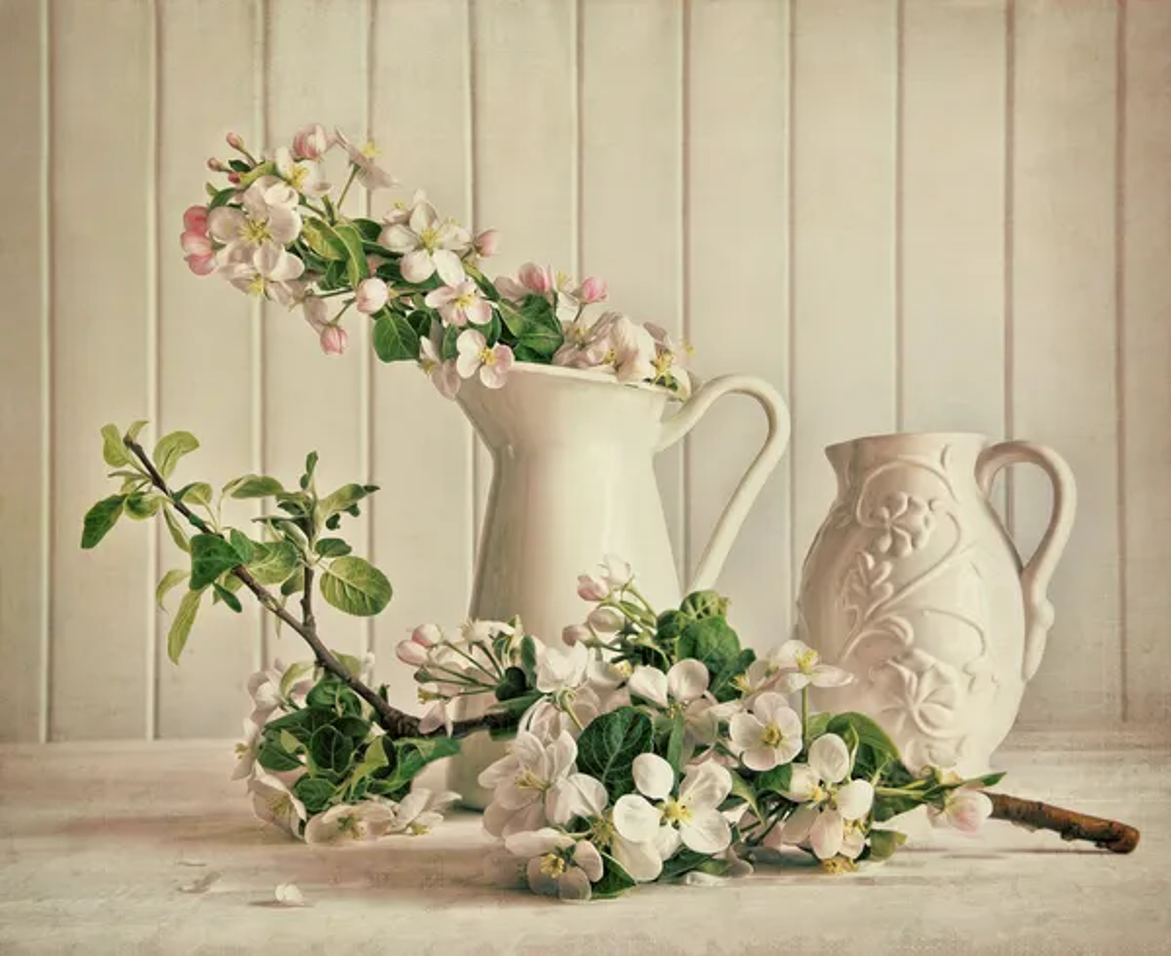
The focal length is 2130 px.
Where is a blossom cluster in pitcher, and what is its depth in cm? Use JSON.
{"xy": [406, 276], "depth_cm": 85.2}
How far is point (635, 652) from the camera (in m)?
0.80
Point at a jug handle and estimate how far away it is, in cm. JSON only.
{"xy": [1049, 541], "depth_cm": 93.4}
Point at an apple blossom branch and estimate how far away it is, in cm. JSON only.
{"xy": [307, 629], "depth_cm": 85.9}
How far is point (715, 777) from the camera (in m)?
0.75
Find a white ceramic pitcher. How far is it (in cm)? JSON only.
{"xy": [586, 496], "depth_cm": 91.9}
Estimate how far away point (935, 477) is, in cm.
89.1
